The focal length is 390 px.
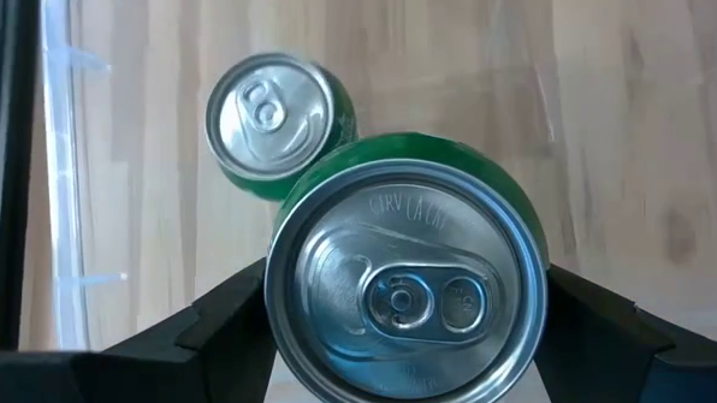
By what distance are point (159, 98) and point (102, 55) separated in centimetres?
6.5

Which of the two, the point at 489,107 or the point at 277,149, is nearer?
the point at 277,149

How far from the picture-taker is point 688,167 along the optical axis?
0.812ft

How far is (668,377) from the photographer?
0.056 meters

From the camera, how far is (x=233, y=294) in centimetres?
8.0

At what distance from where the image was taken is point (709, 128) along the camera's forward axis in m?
0.249

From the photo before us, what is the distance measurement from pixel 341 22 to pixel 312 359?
269 mm

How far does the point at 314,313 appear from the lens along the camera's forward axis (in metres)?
0.088

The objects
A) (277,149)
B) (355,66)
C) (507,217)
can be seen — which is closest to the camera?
(507,217)

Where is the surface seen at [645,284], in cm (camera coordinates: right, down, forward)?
(18.5, 5.3, 24.2)

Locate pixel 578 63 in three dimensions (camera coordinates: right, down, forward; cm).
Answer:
(15.3, -9.7, 26.7)

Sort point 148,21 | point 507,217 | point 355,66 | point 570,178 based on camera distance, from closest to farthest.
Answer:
point 507,217, point 570,178, point 355,66, point 148,21

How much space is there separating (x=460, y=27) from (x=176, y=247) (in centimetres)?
26.4

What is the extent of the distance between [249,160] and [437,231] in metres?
0.101

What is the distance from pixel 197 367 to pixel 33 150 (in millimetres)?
357

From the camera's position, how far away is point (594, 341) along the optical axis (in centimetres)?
7.3

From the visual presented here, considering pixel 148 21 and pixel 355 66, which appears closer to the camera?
pixel 355 66

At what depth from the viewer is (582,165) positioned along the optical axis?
0.257 metres

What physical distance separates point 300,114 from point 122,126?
0.737ft

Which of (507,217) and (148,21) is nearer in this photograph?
(507,217)

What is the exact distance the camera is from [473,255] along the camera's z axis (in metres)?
0.083

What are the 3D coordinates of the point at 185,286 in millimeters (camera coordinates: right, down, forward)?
(-126, 62, 286)

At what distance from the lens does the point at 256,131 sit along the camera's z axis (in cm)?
16.0
